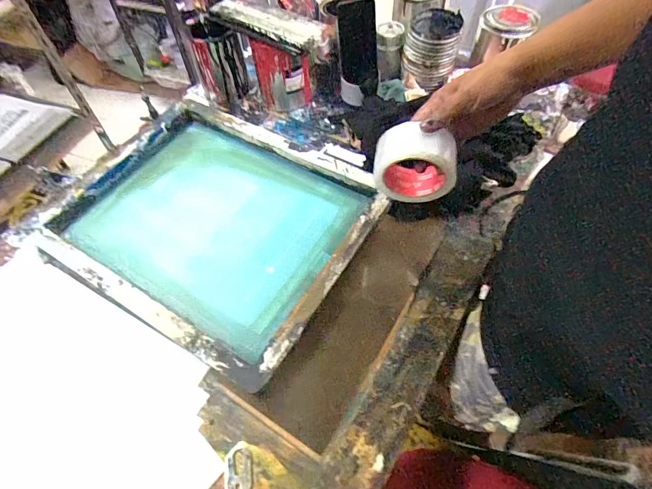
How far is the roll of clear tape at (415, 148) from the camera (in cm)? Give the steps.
Edges: (373, 161), (457, 161)
True size: about 10.9 cm
Size in the image = 457 - 373 = 84 px
Focal length: about 370 px
Distance = focal length * true size / size in the image = 370 * 10.9 / 84 = 48.0 cm
